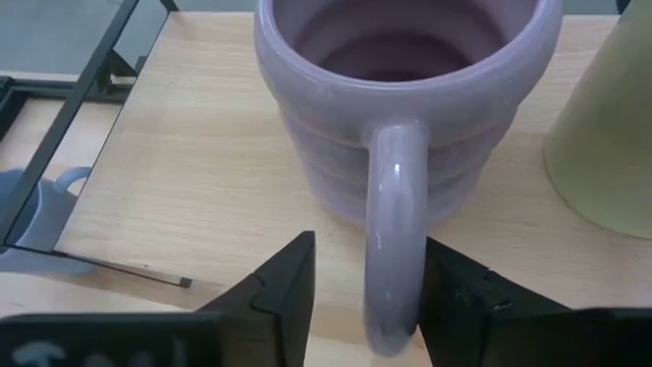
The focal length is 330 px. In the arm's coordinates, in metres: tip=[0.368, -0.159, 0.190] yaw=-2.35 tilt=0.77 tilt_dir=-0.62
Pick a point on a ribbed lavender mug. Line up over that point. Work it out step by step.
Ribbed lavender mug: pixel (383, 91)
Spot straight below the gripper: (366, 269)
Gap right in the picture: about 0.009 m
Gap up in the picture: about 0.023 m
Picture right, in the arm's axes = (cos(yaw), sin(yaw)) = (cos(-2.35), sin(-2.35)) = (-0.703, -0.711)
Picture up, in the arm's axes = (-sin(yaw), cos(yaw)) = (0.711, -0.703)
Move = gap right * picture right + gap up * picture up = 0.009 * (-0.703, -0.711) + 0.023 * (0.711, -0.703) = (0.010, -0.023) m
Goal = tip + move = (0.368, -0.159) + (0.010, -0.023) = (0.378, -0.182) m
Distance to move = sqrt(0.010^2 + (-0.023)^2) = 0.025 m
Lined up already (within 0.02 m)? 0.025 >= 0.02, so no
